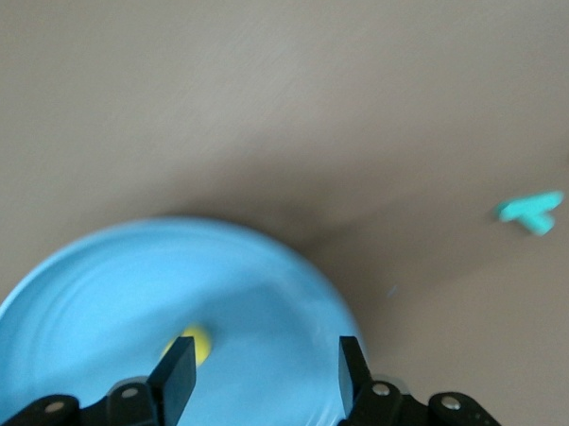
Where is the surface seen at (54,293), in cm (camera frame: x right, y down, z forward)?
(-11.8, 4.1, 18.7)

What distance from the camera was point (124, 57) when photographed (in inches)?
7.13

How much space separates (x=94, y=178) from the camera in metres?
0.190

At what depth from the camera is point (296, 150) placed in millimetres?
196

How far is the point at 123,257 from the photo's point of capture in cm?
18.8

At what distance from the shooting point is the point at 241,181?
0.196 meters

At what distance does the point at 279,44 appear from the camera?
18.6 cm

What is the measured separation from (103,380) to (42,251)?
78 mm

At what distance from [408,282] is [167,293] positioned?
137mm

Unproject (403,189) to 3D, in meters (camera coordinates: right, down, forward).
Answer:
(0.066, -0.013, 0.204)

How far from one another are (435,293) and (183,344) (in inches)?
5.83

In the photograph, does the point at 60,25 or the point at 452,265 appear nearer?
the point at 60,25

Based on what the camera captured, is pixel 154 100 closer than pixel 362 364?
No

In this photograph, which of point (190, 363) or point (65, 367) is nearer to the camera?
point (190, 363)

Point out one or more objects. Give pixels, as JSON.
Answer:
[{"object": "yellow letter", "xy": [199, 341]}]

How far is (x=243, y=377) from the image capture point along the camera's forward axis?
0.677ft

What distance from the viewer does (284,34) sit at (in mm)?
185

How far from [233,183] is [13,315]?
0.126 meters
